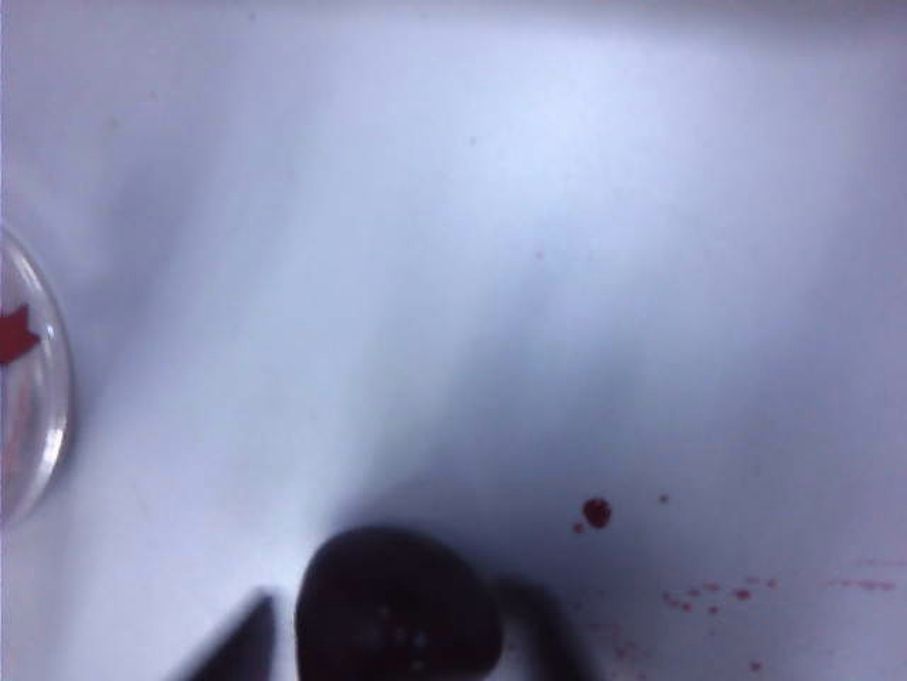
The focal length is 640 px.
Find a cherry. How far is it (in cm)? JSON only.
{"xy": [398, 606], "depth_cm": 9.0}
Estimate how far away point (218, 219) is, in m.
0.117
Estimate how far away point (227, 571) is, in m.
0.120
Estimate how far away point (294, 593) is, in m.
0.118
